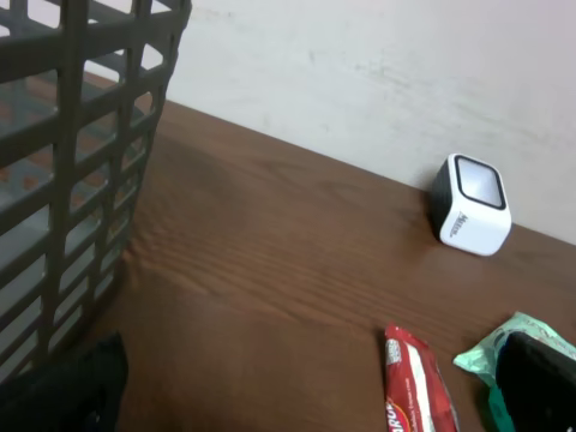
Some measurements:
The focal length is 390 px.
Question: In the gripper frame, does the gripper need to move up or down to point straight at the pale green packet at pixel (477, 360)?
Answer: Down

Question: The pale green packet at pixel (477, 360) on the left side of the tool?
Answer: No

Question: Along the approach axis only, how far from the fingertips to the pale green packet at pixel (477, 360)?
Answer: Roughly 7.1 in

